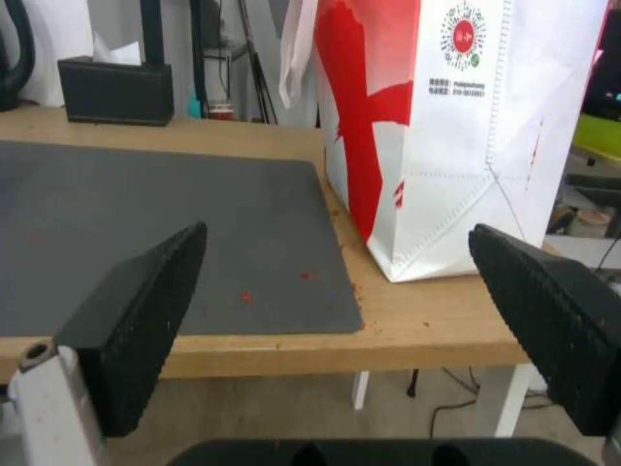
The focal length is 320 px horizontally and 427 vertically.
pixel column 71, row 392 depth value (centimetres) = 6.0
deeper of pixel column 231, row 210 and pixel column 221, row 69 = pixel column 221, row 69
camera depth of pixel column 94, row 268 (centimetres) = 31.8
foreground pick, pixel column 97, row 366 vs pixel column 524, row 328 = pixel column 97, row 366
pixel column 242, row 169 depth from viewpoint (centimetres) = 57.4
